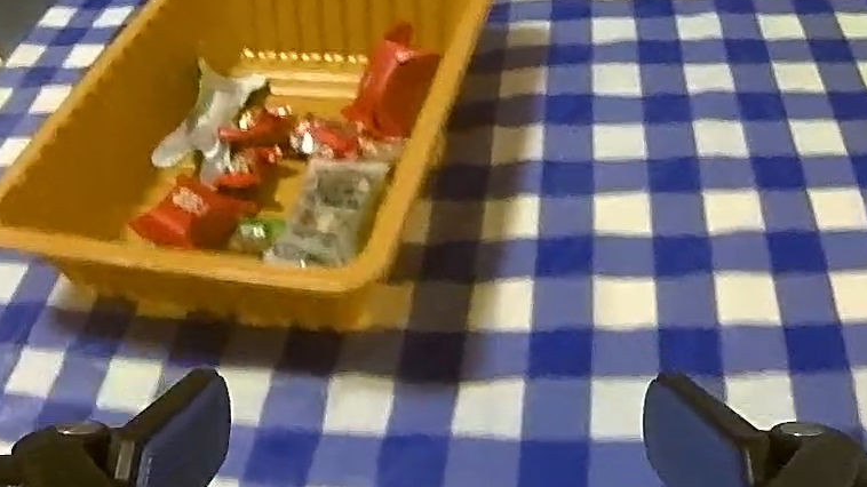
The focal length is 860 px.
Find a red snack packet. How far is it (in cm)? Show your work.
Pixel: (397, 78)
Edges: (371, 133), (412, 49)
Size in the image = sqrt((412 - 371)^2 + (133 - 49)^2) = 93 px
Physical size ≈ 5.2 cm
Distance from the camera = focal length * physical size / size in the image = 860 * 5.2 / 93 = 48.1 cm
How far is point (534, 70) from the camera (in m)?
0.51
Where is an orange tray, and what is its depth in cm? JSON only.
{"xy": [302, 21], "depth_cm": 54.9}
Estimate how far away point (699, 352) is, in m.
0.34
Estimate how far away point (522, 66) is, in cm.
51.7
